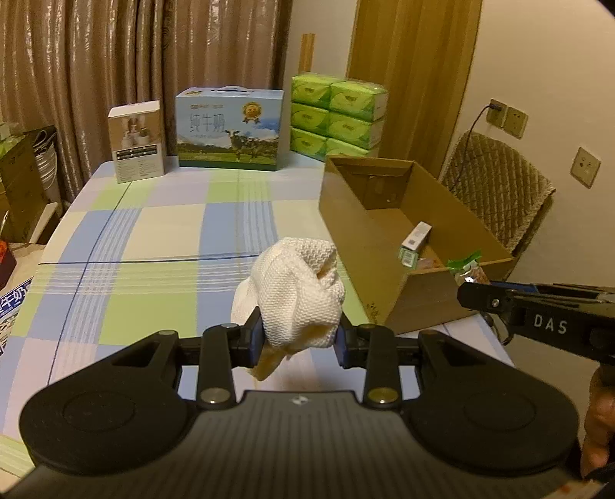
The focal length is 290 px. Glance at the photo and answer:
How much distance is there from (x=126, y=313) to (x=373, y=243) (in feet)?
1.23

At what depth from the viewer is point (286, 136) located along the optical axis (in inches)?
35.49

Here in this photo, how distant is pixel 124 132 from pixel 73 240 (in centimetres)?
29.0

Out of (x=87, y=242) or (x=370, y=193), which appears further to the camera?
(x=370, y=193)

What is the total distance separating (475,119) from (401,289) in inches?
36.37

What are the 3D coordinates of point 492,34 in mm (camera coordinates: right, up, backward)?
(698, 765, -649)

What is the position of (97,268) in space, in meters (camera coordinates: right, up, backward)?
(-0.362, -0.042, -0.422)

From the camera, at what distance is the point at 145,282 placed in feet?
1.38

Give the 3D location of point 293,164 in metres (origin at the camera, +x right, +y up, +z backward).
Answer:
(-0.018, 0.234, -0.818)

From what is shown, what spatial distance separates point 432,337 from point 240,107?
697mm

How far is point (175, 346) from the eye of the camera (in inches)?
3.40

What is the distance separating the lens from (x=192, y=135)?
0.68 meters

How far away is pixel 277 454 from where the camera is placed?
4.3 cm

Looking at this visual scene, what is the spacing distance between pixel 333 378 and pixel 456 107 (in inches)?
42.30

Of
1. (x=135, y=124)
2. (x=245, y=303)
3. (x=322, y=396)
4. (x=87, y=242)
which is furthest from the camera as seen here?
(x=135, y=124)

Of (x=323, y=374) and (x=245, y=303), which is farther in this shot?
(x=323, y=374)

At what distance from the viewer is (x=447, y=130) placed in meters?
0.97

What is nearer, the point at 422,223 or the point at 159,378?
the point at 159,378

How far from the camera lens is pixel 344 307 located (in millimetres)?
433

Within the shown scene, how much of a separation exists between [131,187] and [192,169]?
0.18 metres

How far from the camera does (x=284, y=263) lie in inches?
5.64

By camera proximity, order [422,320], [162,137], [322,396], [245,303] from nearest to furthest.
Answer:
[322,396], [245,303], [422,320], [162,137]

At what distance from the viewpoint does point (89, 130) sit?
124.4 centimetres
